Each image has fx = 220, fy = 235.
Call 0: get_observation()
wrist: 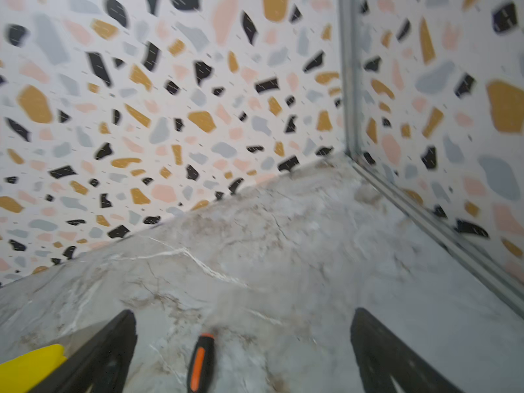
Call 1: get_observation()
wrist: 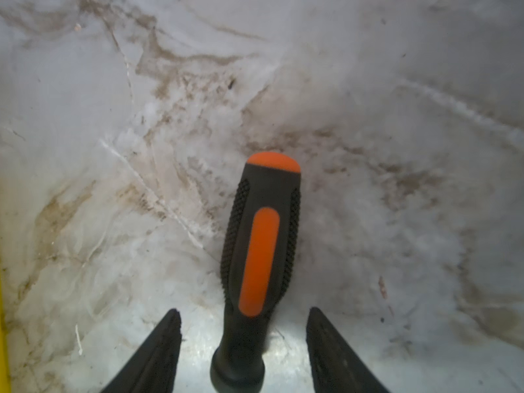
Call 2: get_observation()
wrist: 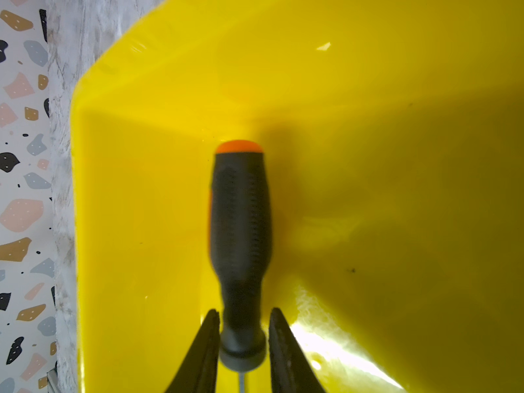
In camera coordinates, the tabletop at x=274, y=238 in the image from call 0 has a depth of 17 inches.
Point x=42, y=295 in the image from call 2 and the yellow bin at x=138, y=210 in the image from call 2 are 20 inches apart.
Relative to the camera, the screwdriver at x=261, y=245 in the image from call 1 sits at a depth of 3 inches.
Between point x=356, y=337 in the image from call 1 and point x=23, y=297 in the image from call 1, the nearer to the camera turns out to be point x=356, y=337 in the image from call 1.
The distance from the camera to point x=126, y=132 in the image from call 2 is 4 inches.
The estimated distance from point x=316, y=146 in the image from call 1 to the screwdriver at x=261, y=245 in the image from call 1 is 2 inches.
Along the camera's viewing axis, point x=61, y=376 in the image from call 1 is 5 inches out.
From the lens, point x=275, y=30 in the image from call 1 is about 4 inches away.
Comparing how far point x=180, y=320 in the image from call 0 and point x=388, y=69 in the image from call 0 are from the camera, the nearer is point x=180, y=320 in the image from call 0.
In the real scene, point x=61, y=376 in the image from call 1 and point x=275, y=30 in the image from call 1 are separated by 9 inches, point to point.
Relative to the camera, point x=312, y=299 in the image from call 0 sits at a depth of 13 inches.
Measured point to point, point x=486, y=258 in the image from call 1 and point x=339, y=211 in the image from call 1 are 2 inches apart.
